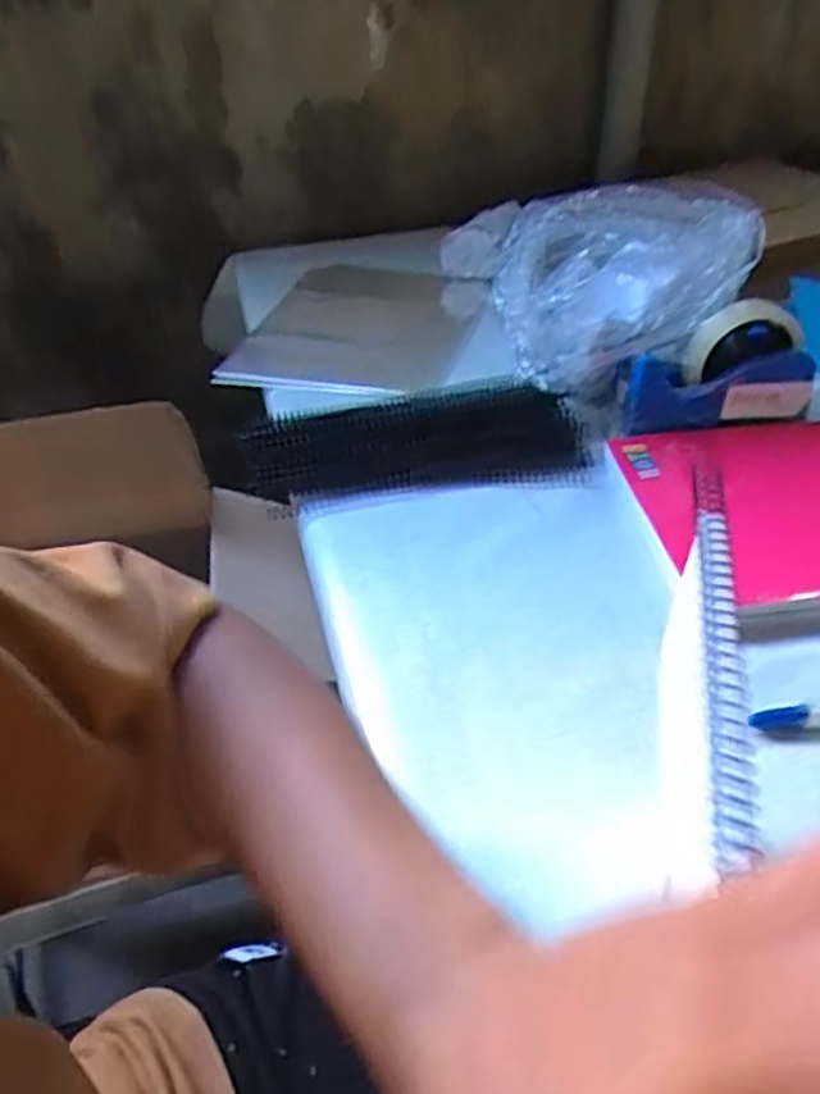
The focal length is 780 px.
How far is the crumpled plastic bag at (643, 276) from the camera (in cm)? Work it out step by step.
Endpoints: (498, 255), (762, 255)
True size ≈ 22.6 cm
Apparent size = 762 − 498 = 264 px
Distance from the camera = focal length × true size ÷ apparent size = 780 × 22.6 ÷ 264 = 66.8 cm
